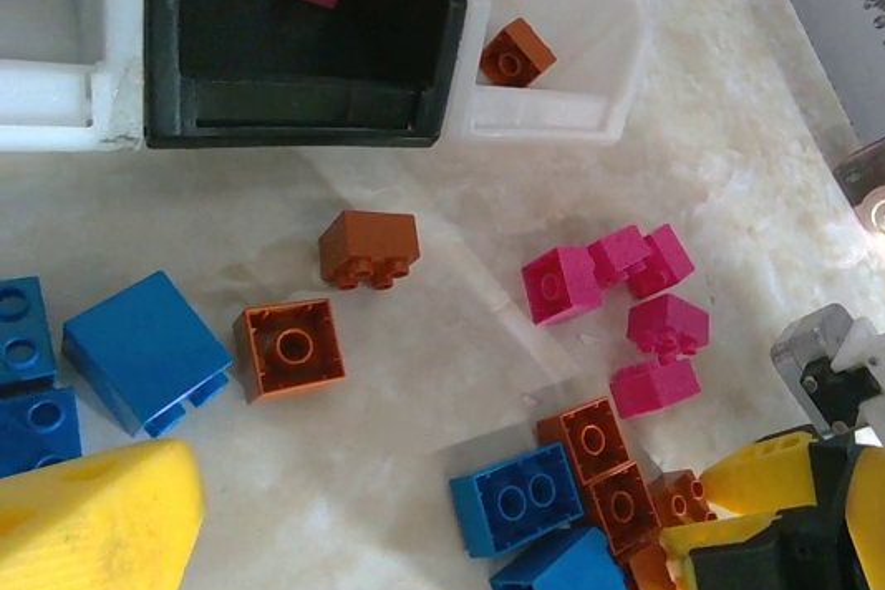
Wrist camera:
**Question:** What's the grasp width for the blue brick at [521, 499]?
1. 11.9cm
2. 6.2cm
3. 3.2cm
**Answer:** 3. 3.2cm

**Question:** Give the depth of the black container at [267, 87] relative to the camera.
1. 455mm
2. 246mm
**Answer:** 2. 246mm

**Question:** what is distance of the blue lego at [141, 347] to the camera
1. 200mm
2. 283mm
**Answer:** 1. 200mm

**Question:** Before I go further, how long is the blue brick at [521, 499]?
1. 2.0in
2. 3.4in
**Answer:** 1. 2.0in

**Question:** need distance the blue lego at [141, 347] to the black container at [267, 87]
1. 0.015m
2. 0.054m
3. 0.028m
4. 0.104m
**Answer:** 4. 0.104m

